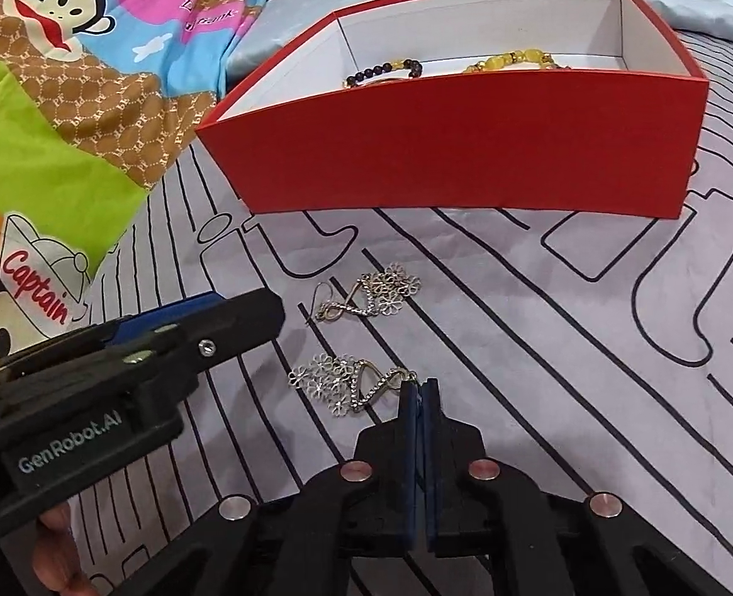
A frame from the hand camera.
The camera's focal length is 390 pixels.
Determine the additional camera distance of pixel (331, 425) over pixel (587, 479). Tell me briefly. I'd say 43 millimetres.
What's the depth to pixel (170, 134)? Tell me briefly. That's 431 millimetres.
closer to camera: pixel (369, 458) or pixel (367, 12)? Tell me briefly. Pixel (369, 458) is the nearer one.
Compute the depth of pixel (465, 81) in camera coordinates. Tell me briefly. Close to 113 millimetres.
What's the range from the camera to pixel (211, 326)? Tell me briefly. Around 112 millimetres.
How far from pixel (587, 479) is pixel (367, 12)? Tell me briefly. 336 millimetres
